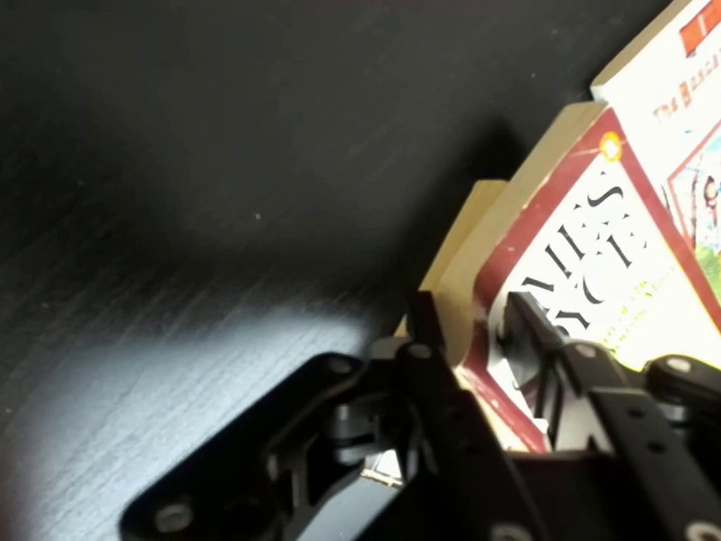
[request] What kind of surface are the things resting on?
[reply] a dark, black tabletop
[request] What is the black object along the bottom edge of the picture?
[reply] a robot gripper
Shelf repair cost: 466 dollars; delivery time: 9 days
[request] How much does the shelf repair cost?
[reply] 466 dollars
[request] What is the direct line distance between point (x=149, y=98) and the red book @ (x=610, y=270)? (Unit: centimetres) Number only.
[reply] 14.9
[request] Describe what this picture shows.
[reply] A black gripper is reaching toward a few paperback books, one with a dark red border, lying on a dark surface.
